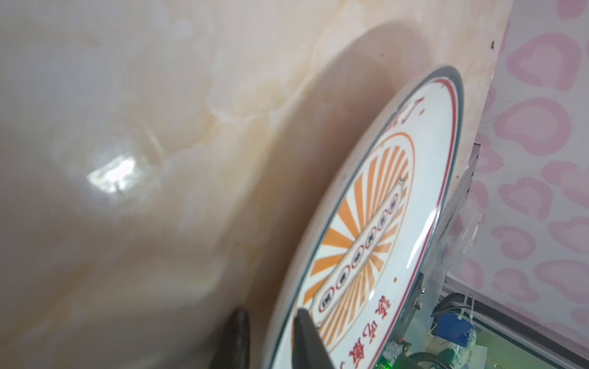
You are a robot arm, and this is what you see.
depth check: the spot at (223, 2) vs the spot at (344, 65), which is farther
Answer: the spot at (344, 65)
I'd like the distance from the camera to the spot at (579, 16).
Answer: 0.32 meters
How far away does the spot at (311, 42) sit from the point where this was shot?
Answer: 0.08 meters
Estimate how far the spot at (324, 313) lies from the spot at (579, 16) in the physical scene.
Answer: 0.39 meters
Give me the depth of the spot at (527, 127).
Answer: 0.40 meters
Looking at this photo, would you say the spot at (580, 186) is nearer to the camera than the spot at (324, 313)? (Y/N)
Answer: N
